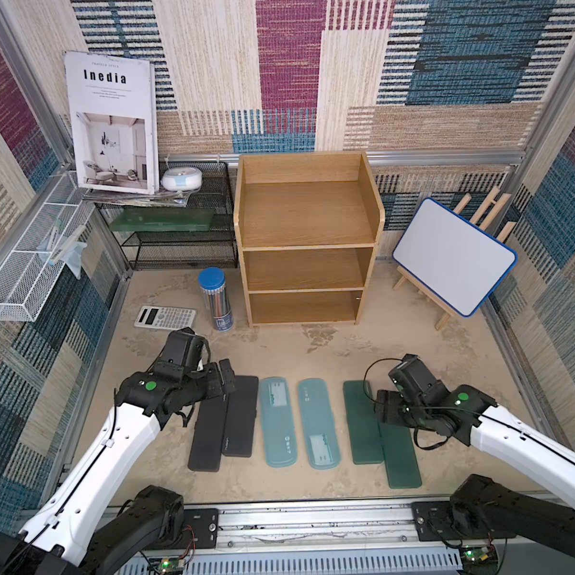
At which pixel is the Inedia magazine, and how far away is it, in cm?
(115, 100), 77.5 cm
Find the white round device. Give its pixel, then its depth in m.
(181, 178), 0.887 m
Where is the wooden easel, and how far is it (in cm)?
(499, 204), 88.4 cm
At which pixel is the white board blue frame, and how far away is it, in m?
(470, 265), 0.892 m
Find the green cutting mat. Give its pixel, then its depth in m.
(130, 218), 1.013 m
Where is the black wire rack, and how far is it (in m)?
(192, 235), 1.182 m
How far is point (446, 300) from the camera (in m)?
1.018
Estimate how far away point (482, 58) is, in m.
0.797
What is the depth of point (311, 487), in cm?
80.5
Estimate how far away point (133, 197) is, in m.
0.816
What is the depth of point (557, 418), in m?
0.905
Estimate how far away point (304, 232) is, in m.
0.850
